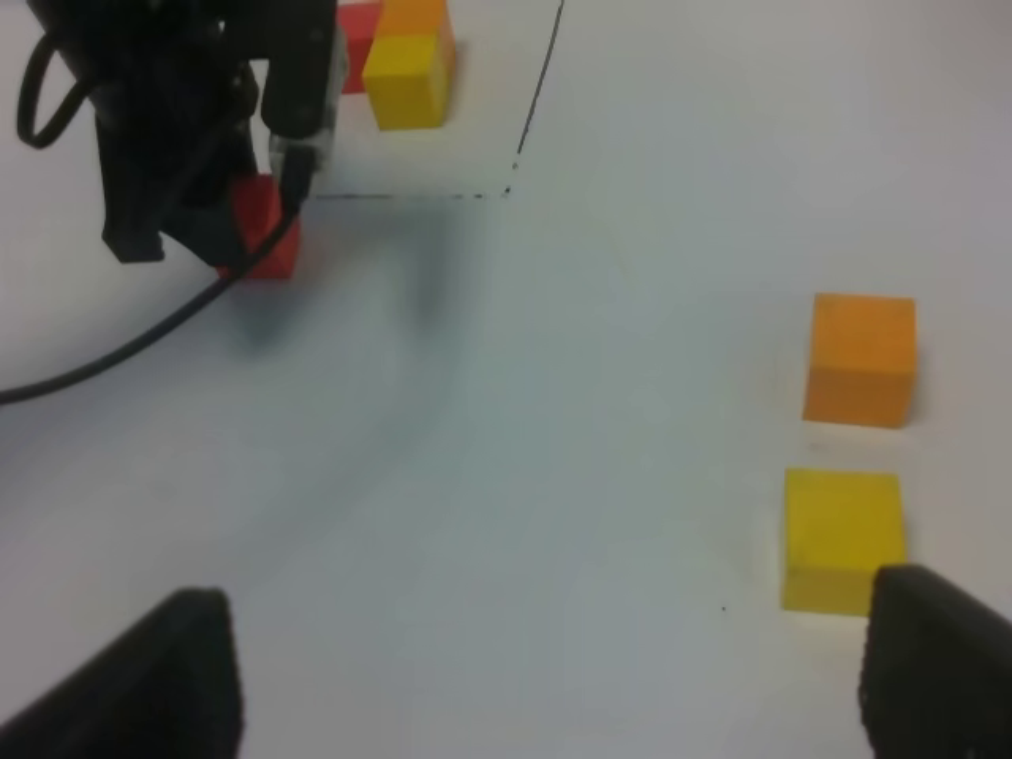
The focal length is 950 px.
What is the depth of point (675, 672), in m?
0.36
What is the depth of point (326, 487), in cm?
43.9
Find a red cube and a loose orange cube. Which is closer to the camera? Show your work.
Red cube: pixel (261, 230), depth ≈ 46.0 cm
Loose orange cube: pixel (860, 358), depth ≈ 39.0 cm
Comparison: 39.0 < 46.0
Closer: loose orange cube
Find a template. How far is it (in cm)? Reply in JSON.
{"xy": [481, 119], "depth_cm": 59.4}
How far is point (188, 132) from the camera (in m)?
0.39
